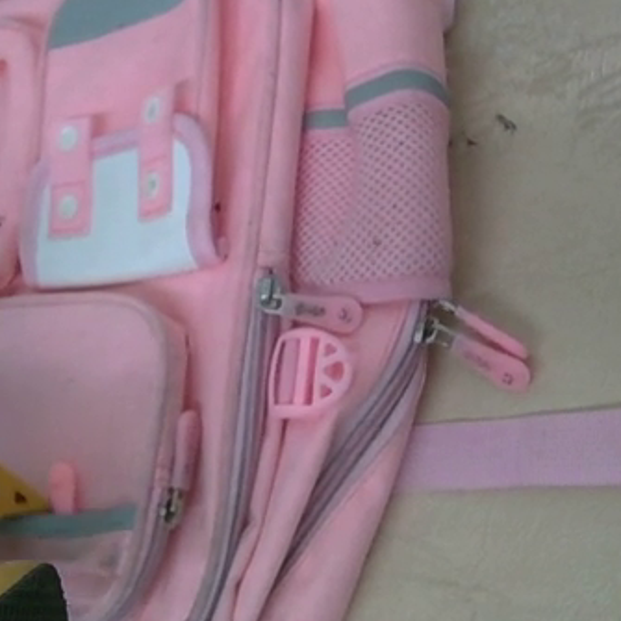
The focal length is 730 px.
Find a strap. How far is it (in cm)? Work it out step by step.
Position in the image: (577, 445)
Edges: (576, 412), (577, 486)
Size in pixels = sqrt((577 - 576)^2 + (486 - 412)^2) = 74 px
Real size ≈ 2.6 cm
Distance = focal length * real size / size in pixels = 730 * 2.6 / 74 = 25.6 cm
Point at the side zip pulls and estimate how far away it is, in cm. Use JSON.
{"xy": [475, 342], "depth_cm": 26.8}
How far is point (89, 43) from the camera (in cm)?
34.5
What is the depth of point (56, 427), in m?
0.303
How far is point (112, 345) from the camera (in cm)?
29.5
